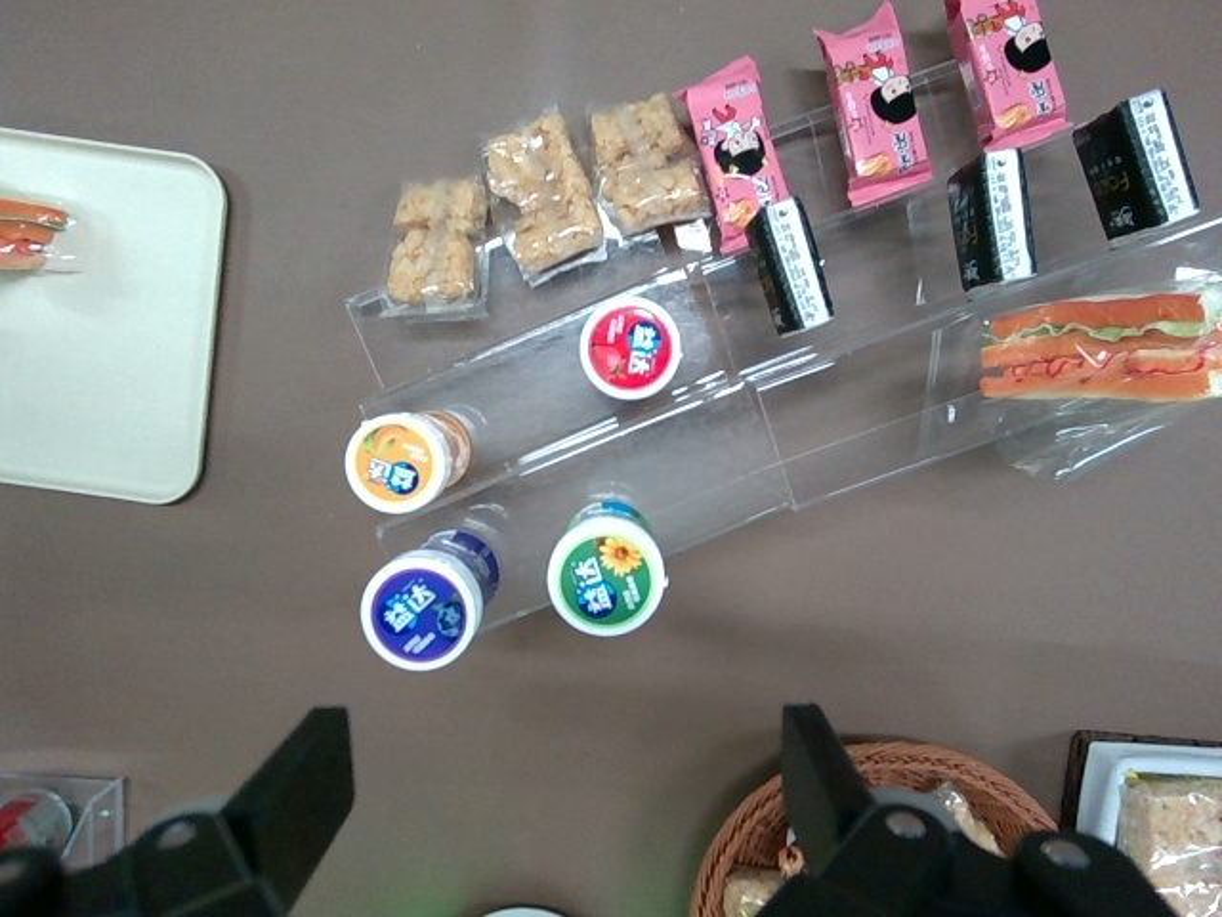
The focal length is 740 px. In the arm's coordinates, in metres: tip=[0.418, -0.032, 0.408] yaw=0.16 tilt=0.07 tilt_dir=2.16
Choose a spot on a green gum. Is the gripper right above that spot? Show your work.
Green gum: at (610, 568)
Going straight down, the gripper lands at: (612, 547)
Error right in the picture ≈ -0.001 m
Error up in the picture ≈ -0.010 m
Picture right, in the arm's axes = (cos(yaw), sin(yaw)) = (cos(0.16), sin(0.16)) = (0.987, 0.159)
Picture up, in the arm's axes = (-sin(yaw), cos(yaw)) = (-0.159, 0.987)
Move = error right * picture right + error up * picture up = -0.001 * (0.987, 0.159) + (-0.010) * (-0.159, 0.987) = (0.001, -0.010) m
Target = tip + move = (0.418, -0.032) + (0.001, -0.010) = (0.419, -0.042) m
Distance to move = sqrt(0.001^2 + (-0.010)^2) = 0.010 m
Lined up (within 0.02 m)? 0.010 < 0.02, so yes
